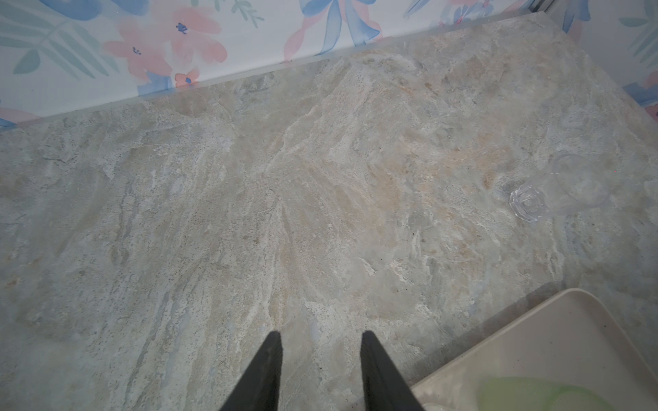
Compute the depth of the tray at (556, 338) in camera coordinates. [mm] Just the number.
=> 265
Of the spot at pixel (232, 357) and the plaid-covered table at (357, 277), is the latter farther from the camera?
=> No plaid-covered table visible.
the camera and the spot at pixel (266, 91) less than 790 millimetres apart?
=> Yes.
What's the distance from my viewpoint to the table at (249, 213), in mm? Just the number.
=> 292
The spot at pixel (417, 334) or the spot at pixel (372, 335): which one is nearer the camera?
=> spot at pixel (372, 335)
